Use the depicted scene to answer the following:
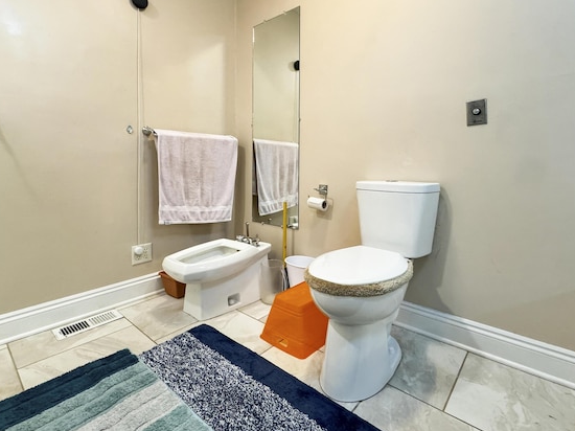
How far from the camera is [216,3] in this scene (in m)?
2.13

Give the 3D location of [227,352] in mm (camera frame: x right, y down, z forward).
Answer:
(-274, 623, 1367)

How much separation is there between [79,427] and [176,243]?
47.4 inches

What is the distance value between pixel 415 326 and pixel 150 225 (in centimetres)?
168

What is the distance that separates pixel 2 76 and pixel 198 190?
104 centimetres

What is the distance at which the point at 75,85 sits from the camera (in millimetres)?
1576

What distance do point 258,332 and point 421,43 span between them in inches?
64.6

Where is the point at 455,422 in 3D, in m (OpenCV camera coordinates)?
(0.57, 0.70, 1.01)

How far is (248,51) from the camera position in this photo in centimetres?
219

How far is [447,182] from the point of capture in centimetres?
141

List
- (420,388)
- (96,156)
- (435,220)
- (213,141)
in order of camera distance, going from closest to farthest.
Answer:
1. (420,388)
2. (435,220)
3. (96,156)
4. (213,141)

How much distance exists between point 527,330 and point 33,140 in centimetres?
242

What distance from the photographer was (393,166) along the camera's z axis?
5.10 feet

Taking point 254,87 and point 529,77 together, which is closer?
point 529,77

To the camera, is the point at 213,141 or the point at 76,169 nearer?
the point at 76,169

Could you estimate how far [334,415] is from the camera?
1023 mm

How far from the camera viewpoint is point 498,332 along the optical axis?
4.34 ft

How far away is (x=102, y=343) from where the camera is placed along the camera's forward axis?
1441mm

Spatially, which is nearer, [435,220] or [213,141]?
[435,220]

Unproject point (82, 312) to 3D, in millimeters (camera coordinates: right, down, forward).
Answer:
(-1147, 540, 1679)

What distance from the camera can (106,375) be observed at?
1203 mm

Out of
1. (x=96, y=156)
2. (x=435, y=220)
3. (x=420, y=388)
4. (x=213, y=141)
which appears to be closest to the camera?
(x=420, y=388)

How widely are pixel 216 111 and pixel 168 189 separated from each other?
0.71 metres
